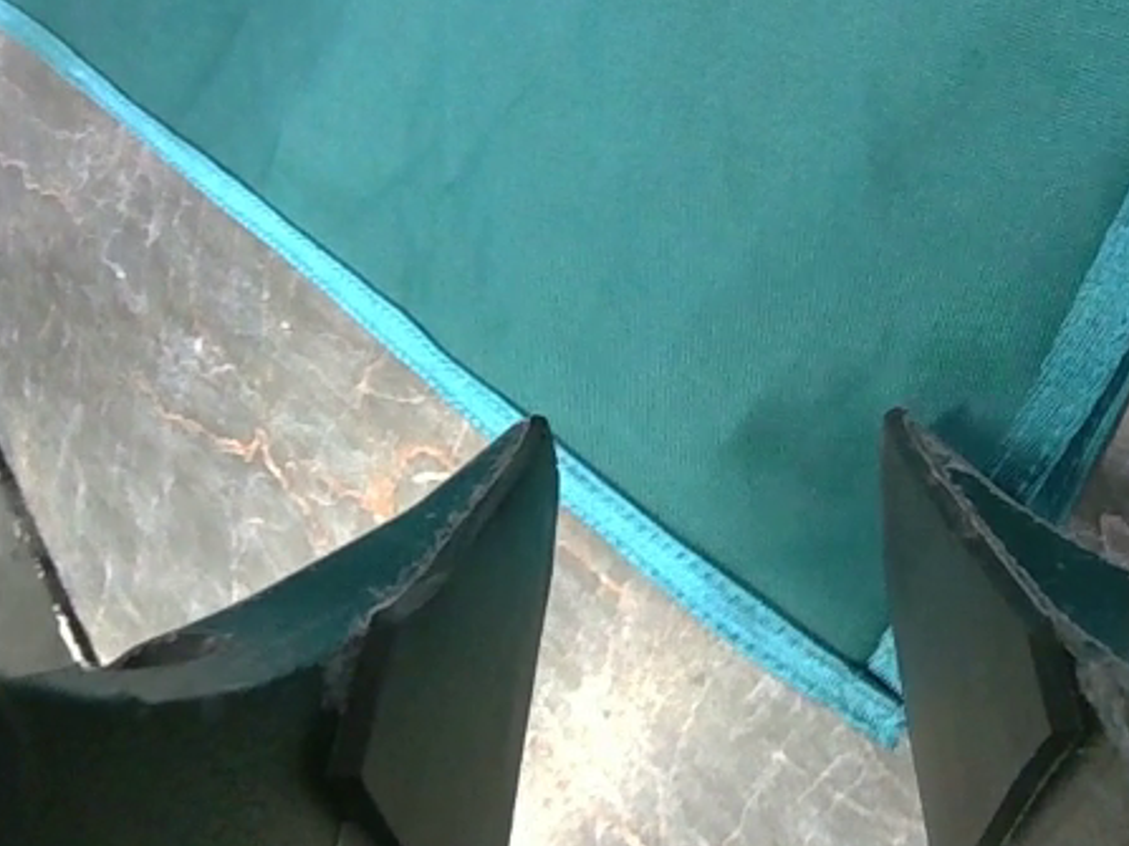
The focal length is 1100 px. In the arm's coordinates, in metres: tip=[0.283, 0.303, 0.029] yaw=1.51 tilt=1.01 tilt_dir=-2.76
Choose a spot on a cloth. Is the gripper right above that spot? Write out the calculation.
Cloth: pixel (751, 29)
Spot straight below the gripper: (797, 425)
Offset right in the image ≈ -0.007 m
Offset up in the image ≈ 0.061 m
Image right, in the arm's axes = (cos(yaw), sin(yaw)) = (cos(1.51), sin(1.51)) = (0.061, 0.998)
Image up, in the arm's axes = (-sin(yaw), cos(yaw)) = (-0.998, 0.061)
Move = offset right · image right + offset up · image up = -0.007 · (0.061, 0.998) + 0.061 · (-0.998, 0.061) = (-0.061, -0.003) m
Goal = tip + move = (0.283, 0.303) + (-0.061, -0.003) = (0.222, 0.300) m
Length of the move = √((-0.061)² + (-0.003)²) = 0.061 m
Lined up (within 0.02 m)? 0.061 ≥ 0.02, so no
